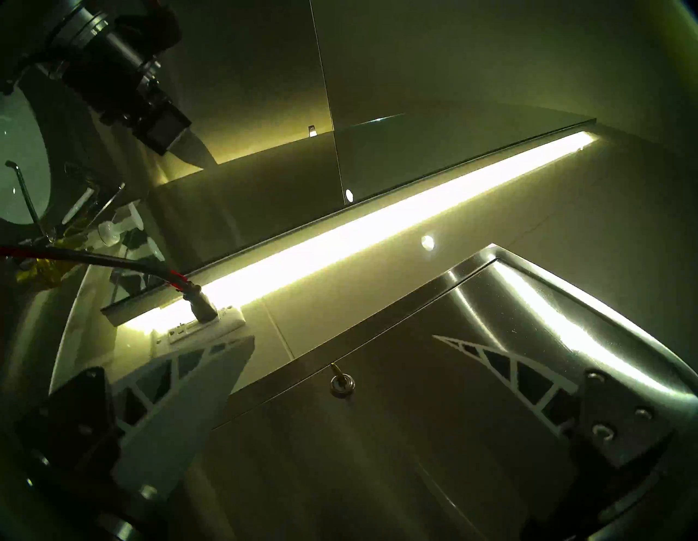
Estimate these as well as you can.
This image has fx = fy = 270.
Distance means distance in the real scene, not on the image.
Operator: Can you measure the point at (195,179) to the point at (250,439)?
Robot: About 90.6 cm
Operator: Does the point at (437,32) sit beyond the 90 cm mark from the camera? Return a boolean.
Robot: True
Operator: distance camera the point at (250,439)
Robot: About 20.6 cm
